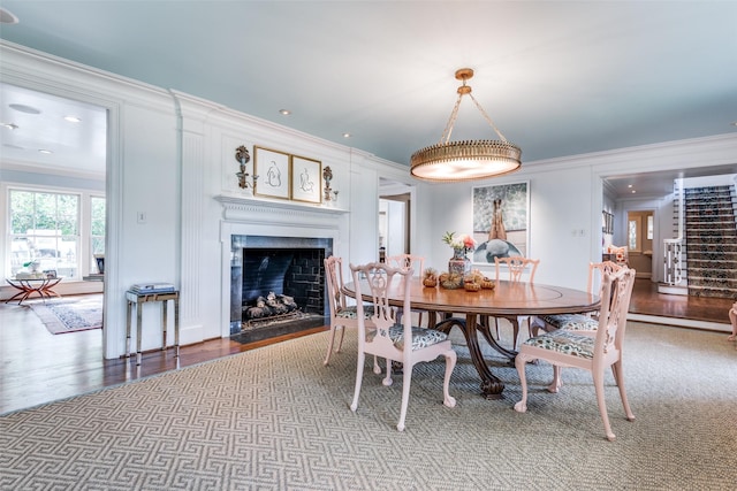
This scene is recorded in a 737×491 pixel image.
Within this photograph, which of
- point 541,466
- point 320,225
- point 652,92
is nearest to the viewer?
point 541,466

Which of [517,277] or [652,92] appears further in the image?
[517,277]

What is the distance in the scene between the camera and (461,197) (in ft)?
21.1

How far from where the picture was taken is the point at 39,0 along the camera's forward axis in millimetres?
2049

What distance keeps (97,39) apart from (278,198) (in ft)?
7.03

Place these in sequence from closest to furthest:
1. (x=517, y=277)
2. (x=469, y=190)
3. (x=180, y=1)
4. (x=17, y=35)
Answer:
(x=180, y=1) < (x=17, y=35) < (x=517, y=277) < (x=469, y=190)

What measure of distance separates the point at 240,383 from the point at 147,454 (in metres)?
0.87

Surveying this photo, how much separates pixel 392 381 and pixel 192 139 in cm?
297

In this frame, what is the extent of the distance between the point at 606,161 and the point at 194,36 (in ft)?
17.8

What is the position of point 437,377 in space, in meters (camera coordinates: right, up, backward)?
(0.55, -1.06, -2.76)

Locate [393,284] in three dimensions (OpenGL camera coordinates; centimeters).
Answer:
(22, -34, -304)

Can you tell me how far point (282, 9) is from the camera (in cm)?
209

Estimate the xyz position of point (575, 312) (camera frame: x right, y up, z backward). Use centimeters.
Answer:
(125, -40, -209)

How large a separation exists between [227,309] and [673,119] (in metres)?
5.27

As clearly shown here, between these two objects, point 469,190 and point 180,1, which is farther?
point 469,190

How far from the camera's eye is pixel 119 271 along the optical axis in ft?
9.96

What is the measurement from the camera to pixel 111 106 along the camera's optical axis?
3.01m

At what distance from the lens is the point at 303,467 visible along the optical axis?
162 centimetres

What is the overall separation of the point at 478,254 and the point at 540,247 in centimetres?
100

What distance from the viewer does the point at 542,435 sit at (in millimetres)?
1918

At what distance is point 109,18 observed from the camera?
221 centimetres

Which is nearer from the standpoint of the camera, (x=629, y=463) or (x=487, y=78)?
(x=629, y=463)

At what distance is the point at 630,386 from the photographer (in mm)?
2582
